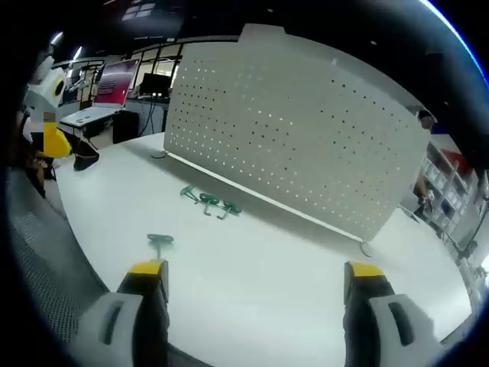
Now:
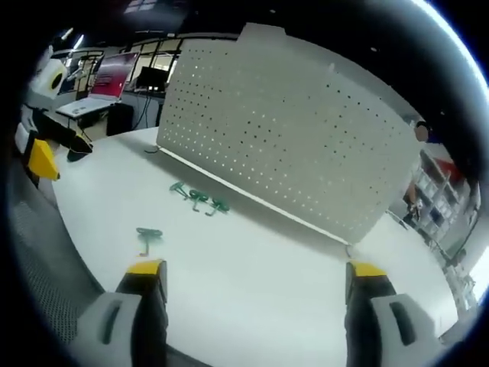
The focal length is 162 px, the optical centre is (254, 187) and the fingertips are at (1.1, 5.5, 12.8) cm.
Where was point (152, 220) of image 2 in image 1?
[162, 226]
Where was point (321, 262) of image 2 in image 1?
[336, 261]
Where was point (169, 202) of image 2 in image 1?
[179, 207]
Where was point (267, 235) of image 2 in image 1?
[280, 235]
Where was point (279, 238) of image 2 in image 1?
[291, 239]
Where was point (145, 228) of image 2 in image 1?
[156, 234]
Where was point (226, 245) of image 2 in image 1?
[239, 248]
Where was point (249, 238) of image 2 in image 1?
[262, 239]
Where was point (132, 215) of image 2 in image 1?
[142, 222]
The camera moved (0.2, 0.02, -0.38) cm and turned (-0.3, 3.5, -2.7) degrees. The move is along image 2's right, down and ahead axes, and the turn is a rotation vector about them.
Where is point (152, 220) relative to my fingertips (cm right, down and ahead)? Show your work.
Match in image 1: (162, 226)
Lens distortion: too large to triangulate
Depth by eye ≈ 24.1 cm
Right of the camera ≈ -18.1 cm
Down from the camera ≈ 5.7 cm
From the fingertips = (right, down, depth) - fingertips = (-18.1, 5.7, 24.1) - (1.1, 5.5, 12.8) = (-19.2, 0.2, 11.3) cm
Would the fingertips close on that exact spot? no
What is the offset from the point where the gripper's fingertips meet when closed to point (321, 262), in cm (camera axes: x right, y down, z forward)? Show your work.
Match in image 1: (336, 261)
Lens distortion: too large to triangulate
Depth by eye ≈ 30.9 cm
Right of the camera ≈ 14.8 cm
Down from the camera ≈ 16.6 cm
From the fingertips = (right, down, depth) - fingertips = (14.8, 16.6, 30.9) - (1.1, 5.5, 12.8) = (13.7, 11.1, 18.1) cm
Would the fingertips close on that exact spot? no
